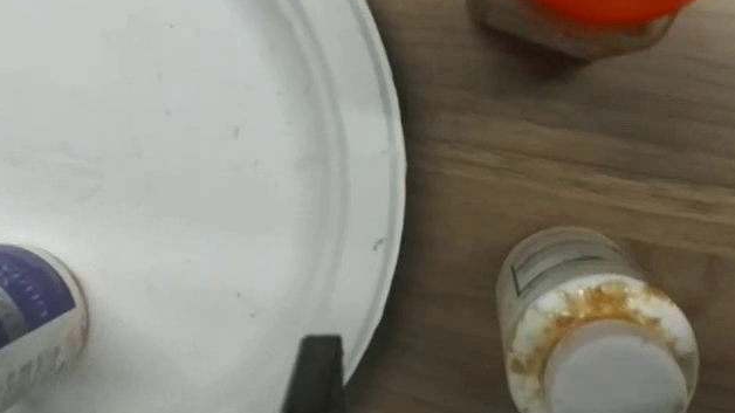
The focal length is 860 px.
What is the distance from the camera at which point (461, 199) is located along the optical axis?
10.13 inches

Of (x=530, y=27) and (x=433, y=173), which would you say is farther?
(x=433, y=173)

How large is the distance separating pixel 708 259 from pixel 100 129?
0.613 feet

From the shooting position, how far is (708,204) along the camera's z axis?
249 millimetres

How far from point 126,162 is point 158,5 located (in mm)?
48

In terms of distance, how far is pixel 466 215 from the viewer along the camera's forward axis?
0.258 meters

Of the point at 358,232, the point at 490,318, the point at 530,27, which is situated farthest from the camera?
the point at 490,318

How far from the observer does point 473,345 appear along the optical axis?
0.263 metres

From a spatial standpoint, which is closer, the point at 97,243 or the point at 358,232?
the point at 358,232

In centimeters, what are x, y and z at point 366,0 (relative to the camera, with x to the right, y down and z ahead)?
(0.0, -6.0, 25.2)

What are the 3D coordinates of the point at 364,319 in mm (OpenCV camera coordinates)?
(-1, 33, 245)

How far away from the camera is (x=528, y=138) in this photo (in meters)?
0.253

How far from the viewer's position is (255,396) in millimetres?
258

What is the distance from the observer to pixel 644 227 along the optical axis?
9.93 inches

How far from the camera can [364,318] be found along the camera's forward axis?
9.63 inches

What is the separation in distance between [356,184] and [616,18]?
0.109m

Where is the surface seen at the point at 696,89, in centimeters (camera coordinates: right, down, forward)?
(9.5, -3.4, 24.5)

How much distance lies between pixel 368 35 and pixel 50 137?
10.4 centimetres

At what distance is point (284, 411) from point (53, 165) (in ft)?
0.556

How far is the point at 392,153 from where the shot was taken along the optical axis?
23.7cm

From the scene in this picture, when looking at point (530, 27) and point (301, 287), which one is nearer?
point (530, 27)

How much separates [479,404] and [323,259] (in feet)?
0.224

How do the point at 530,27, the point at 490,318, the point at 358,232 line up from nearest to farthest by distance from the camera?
the point at 530,27 < the point at 358,232 < the point at 490,318
